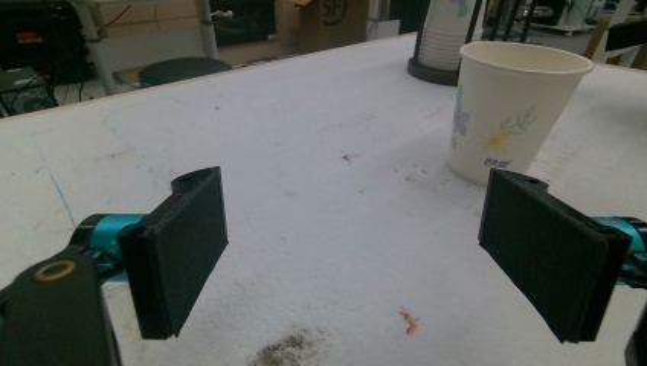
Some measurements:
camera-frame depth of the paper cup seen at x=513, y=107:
19 centimetres.
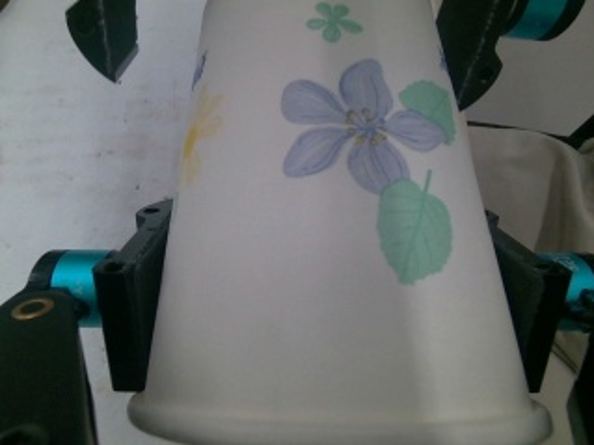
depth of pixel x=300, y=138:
7 centimetres.
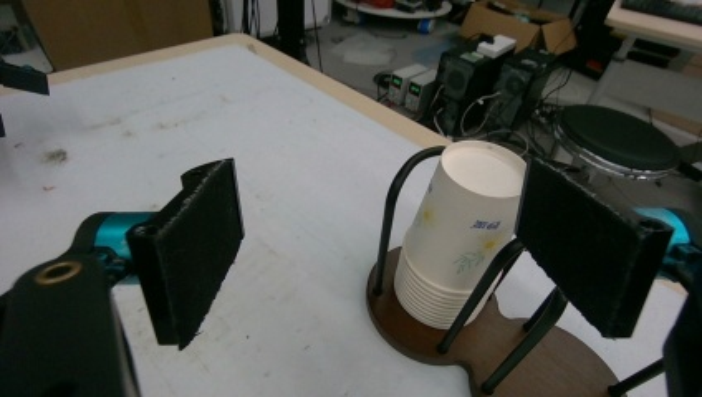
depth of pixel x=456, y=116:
160 centimetres.
